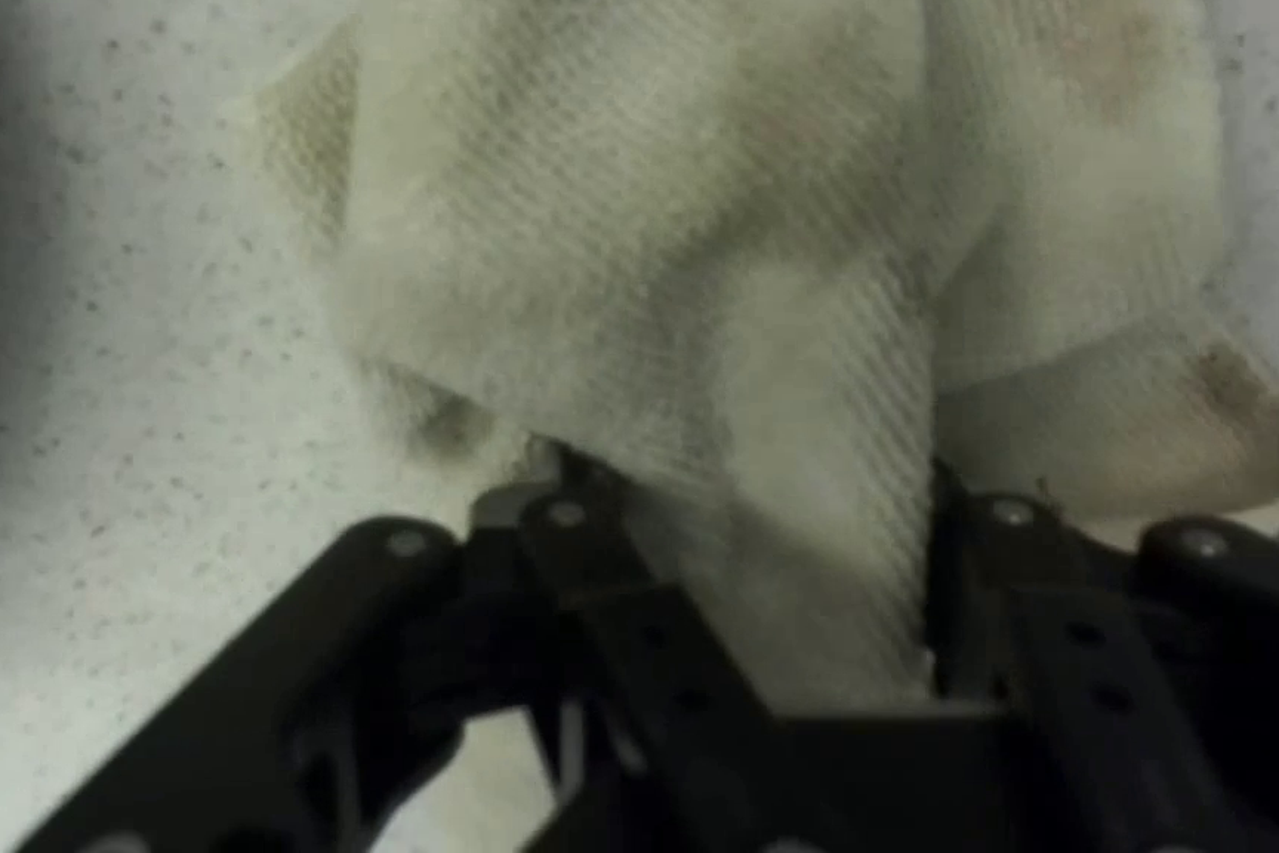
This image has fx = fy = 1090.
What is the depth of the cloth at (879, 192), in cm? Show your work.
Actual span ~ 12.1 cm
Edge pixels: (341, 313), (1221, 116)
Apparent span = sqrt((1221 - 341)**2 + (313 - 116)**2) = 902 px
Distance from the camera = focal length * actual span / apparent span = 1090 * 12.1 / 902 = 14.6 cm
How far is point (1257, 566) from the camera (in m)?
0.114
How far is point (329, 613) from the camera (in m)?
0.107
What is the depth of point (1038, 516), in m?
0.126
